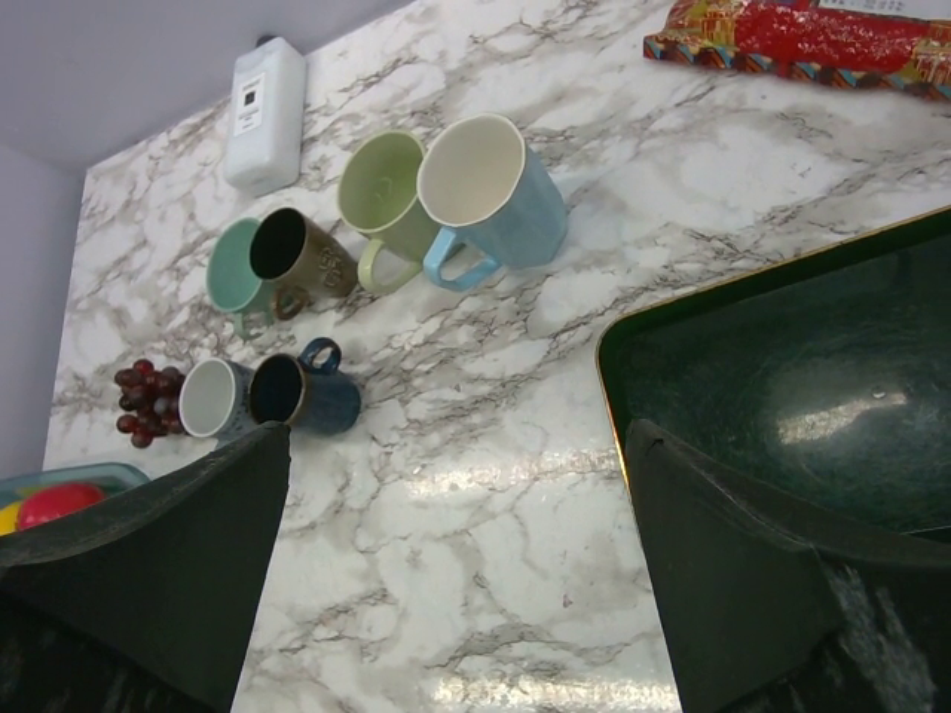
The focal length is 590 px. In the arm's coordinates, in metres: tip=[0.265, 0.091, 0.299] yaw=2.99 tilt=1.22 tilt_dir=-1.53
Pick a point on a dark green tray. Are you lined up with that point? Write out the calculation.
Dark green tray: pixel (800, 370)
Where the gripper would land if it went straight down: (666, 499)
Offset right in the image ≈ 0.092 m
Offset up in the image ≈ 0.075 m
Image right, in the arm's axes = (cos(yaw), sin(yaw)) = (cos(2.99), sin(2.99)) = (-0.989, 0.151)
Image up, in the arm's axes = (-sin(yaw), cos(yaw)) = (-0.151, -0.989)
Move = offset right * image right + offset up * image up = 0.092 * (-0.989, 0.151) + 0.075 * (-0.151, -0.989) = (-0.102, -0.060) m
New position = tip + move = (0.265, 0.091) + (-0.102, -0.060) = (0.163, 0.031) m
Distance to move = sqrt((-0.102)^2 + (-0.060)^2) = 0.118 m
Lined up (within 0.02 m)? 0.118 >= 0.02, so no
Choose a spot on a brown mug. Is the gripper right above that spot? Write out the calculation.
Brown mug: pixel (278, 253)
Where the gripper would land if it went straight down: (666, 499)
Offset right in the image ≈ -0.307 m
Offset up in the image ≈ 0.227 m
Image right, in the arm's axes = (cos(yaw), sin(yaw)) = (cos(2.99), sin(2.99)) = (-0.989, 0.151)
Image up, in the arm's axes = (-sin(yaw), cos(yaw)) = (-0.151, -0.989)
Move = offset right * image right + offset up * image up = -0.307 * (-0.989, 0.151) + 0.227 * (-0.151, -0.989) = (0.269, -0.271) m
New position = tip + move = (0.265, 0.091) + (0.269, -0.271) = (0.534, -0.180) m
Distance to move = sqrt(0.269^2 + (-0.271)^2) = 0.382 m
Lined up (within 0.02 m)? 0.382 >= 0.02, so no
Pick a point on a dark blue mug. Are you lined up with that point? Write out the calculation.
Dark blue mug: pixel (299, 392)
Where the gripper would land if it went straight down: (666, 499)
Offset right in the image ≈ -0.281 m
Offset up in the image ≈ 0.096 m
Image right, in the arm's axes = (cos(yaw), sin(yaw)) = (cos(2.99), sin(2.99)) = (-0.989, 0.151)
Image up, in the arm's axes = (-sin(yaw), cos(yaw)) = (-0.151, -0.989)
Move = offset right * image right + offset up * image up = -0.281 * (-0.989, 0.151) + 0.096 * (-0.151, -0.989) = (0.263, -0.137) m
New position = tip + move = (0.265, 0.091) + (0.263, -0.137) = (0.528, -0.046) m
Distance to move = sqrt(0.263^2 + (-0.137)^2) = 0.297 m
Lined up (within 0.02 m)? 0.297 >= 0.02, so no
